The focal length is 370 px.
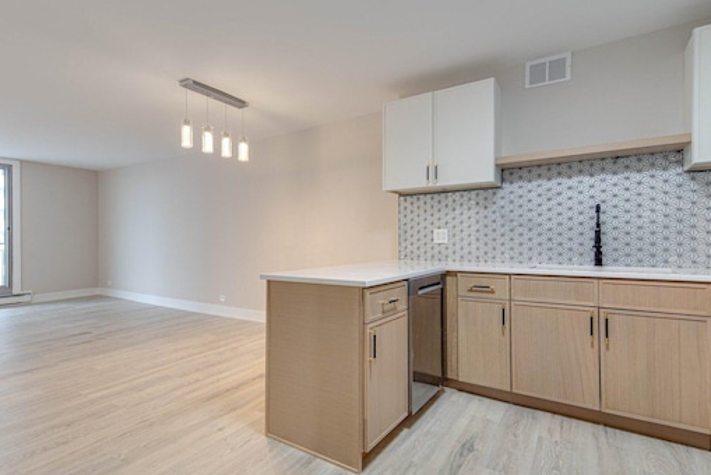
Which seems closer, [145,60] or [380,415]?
[380,415]

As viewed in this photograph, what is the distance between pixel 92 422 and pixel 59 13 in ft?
8.13

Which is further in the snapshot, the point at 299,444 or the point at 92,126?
the point at 92,126

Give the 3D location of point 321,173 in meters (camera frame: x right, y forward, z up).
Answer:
(-0.40, 4.38, 0.74)

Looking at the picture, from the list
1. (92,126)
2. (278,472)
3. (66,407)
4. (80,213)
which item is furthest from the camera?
(80,213)

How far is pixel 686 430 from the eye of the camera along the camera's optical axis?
208cm

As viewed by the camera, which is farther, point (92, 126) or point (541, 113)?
point (92, 126)

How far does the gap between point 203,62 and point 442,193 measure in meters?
2.22

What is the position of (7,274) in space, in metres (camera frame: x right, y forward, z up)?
(-5.90, 6.06, -0.63)

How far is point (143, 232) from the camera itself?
6.42m

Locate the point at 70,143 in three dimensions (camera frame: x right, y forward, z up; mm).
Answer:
(-4015, 5094, 1322)

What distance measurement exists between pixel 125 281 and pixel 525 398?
22.5 ft

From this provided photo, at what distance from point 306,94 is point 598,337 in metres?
2.95

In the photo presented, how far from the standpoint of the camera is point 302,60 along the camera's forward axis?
286 cm

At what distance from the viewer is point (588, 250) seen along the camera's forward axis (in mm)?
2761

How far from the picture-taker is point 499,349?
2571mm

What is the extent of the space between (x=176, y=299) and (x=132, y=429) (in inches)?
161

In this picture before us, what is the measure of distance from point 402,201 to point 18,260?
673 cm

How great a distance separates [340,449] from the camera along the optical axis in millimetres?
1841

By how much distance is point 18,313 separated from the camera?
5331mm

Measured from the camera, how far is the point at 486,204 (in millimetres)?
3148

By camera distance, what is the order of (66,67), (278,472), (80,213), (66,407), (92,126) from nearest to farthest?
1. (278,472)
2. (66,407)
3. (66,67)
4. (92,126)
5. (80,213)

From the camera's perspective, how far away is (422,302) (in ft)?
7.86
